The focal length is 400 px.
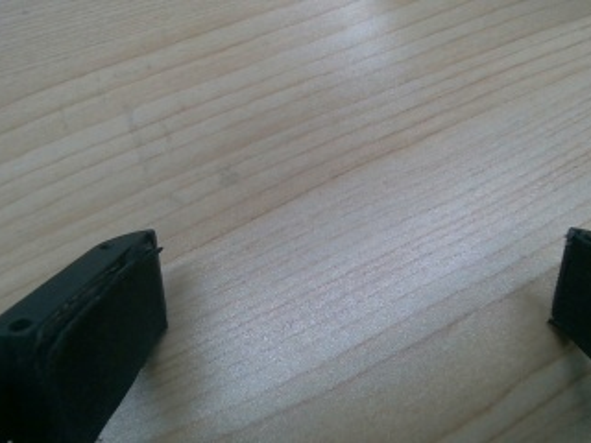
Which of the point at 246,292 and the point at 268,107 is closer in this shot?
the point at 246,292

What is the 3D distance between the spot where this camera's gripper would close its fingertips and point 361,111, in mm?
43

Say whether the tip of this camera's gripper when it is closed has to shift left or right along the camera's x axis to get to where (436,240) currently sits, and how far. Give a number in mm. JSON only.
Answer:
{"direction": "right", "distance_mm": 22}

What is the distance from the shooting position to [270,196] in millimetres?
112

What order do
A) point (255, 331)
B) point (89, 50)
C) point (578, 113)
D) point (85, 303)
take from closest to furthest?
point (85, 303)
point (255, 331)
point (578, 113)
point (89, 50)

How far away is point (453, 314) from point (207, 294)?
60mm

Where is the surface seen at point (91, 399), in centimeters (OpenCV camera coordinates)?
(-3.3, 2.9, 6.6)

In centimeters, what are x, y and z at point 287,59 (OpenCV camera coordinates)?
(-0.3, -5.5, 13.5)

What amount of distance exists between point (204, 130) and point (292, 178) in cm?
3.3

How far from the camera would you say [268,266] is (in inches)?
4.08

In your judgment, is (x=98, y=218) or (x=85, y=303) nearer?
(x=85, y=303)

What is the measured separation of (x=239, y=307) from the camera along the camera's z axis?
9.9 centimetres

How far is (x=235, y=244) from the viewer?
0.107m

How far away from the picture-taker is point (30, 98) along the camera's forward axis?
0.134m

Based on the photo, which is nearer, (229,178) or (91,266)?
(91,266)

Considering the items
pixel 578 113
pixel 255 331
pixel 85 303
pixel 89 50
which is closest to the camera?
pixel 85 303

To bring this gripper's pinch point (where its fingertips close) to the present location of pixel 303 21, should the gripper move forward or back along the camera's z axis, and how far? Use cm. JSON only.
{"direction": "forward", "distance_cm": 3.1}

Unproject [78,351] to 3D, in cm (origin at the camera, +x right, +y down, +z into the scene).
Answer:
(-3.3, 2.0, 6.2)

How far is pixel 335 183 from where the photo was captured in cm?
11.3

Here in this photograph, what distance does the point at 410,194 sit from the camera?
110mm

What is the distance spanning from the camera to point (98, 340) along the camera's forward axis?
67mm

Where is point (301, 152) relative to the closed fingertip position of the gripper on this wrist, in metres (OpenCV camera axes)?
(-0.013, -0.028, 0.006)

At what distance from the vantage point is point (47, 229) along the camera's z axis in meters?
0.112

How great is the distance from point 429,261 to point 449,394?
0.032 m

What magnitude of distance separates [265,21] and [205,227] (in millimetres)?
83

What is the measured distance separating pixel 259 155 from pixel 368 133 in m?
0.033

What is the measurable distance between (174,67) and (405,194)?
0.088m
